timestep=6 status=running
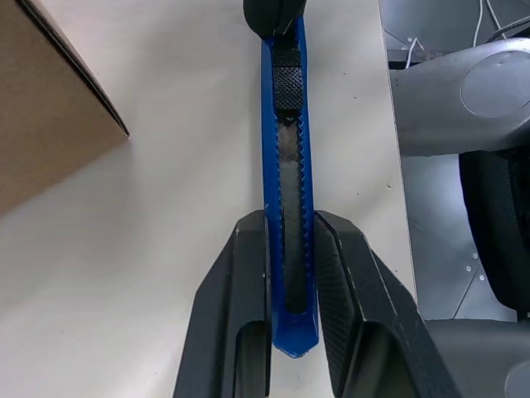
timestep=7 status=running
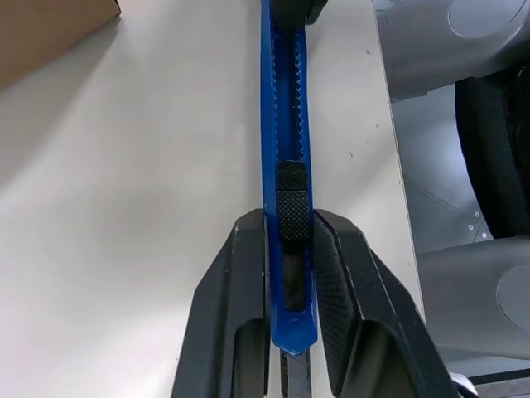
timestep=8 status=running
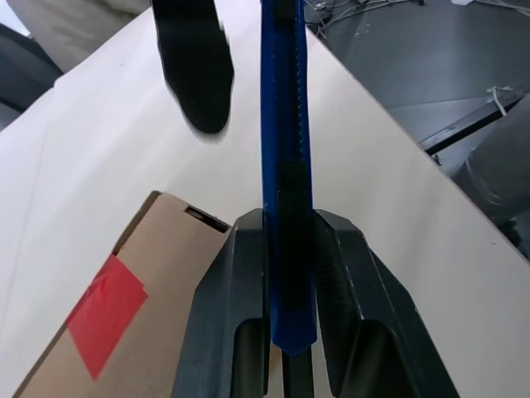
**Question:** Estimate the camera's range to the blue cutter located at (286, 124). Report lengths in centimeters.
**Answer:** 9.9 cm.

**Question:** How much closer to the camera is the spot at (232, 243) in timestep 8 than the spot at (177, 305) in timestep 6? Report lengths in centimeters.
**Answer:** 2.9 cm.

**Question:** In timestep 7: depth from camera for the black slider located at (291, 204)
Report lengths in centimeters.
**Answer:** 9.3 cm.

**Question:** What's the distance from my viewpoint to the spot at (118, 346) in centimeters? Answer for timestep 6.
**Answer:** 10.0 cm.

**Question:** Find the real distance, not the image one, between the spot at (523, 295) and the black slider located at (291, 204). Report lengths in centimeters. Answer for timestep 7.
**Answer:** 24.3 cm.

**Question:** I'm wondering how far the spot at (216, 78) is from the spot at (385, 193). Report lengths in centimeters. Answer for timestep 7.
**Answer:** 7.3 cm.

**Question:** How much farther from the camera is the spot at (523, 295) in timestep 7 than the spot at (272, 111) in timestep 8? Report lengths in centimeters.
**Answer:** 13.7 cm.

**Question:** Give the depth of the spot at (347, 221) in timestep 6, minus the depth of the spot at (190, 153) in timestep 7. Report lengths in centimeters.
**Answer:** -2.4 cm.

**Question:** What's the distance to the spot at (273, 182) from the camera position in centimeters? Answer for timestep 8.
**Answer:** 9.4 cm.

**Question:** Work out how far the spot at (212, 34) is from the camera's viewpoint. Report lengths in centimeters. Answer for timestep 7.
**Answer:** 12.0 cm.

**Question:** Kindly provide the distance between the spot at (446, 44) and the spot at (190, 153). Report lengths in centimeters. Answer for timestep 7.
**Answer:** 26.8 cm.

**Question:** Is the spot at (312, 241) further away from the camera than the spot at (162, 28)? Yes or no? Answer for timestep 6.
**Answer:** No.

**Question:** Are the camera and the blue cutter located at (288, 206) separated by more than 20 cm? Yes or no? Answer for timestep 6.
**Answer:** No.

